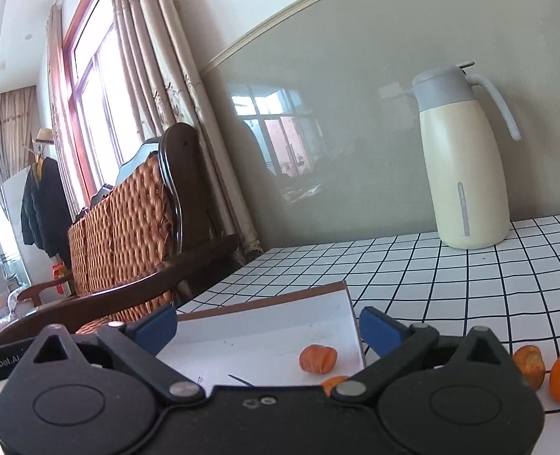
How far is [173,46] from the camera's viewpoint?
69.2 cm

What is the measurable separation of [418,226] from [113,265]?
3.421 ft

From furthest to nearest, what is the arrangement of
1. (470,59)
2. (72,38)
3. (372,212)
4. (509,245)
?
(72,38)
(372,212)
(470,59)
(509,245)

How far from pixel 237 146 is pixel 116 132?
104.0 centimetres

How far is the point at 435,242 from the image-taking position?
1.426ft

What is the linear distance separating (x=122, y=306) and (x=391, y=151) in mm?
607

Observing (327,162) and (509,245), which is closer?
(509,245)

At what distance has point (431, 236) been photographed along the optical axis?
18.17 inches

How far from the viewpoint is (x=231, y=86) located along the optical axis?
0.694 meters

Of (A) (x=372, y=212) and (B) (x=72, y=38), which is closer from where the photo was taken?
(A) (x=372, y=212)

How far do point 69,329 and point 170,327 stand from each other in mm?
428

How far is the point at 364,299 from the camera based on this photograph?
345mm

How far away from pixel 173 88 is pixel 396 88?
1.988 ft

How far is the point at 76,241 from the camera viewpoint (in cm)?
143.5

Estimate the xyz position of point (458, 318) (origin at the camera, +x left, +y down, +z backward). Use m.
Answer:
(-0.183, 0.089, -0.235)

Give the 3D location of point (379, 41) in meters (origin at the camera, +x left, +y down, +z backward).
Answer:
(-0.200, -0.371, -0.450)

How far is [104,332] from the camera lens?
0.074 metres

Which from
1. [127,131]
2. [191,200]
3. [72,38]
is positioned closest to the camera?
[191,200]

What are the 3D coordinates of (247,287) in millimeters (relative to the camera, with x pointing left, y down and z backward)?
(60, 112, -515)

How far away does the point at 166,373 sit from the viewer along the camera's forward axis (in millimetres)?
59

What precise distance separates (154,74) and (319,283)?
0.785m

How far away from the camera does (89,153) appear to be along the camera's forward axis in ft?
5.443

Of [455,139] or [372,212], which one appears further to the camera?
[372,212]
